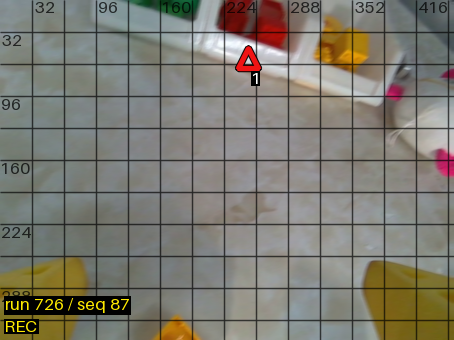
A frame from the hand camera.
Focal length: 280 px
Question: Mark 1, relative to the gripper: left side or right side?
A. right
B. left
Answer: A

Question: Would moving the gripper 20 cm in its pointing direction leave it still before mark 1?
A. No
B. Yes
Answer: B

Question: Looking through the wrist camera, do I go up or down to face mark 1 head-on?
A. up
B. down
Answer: A

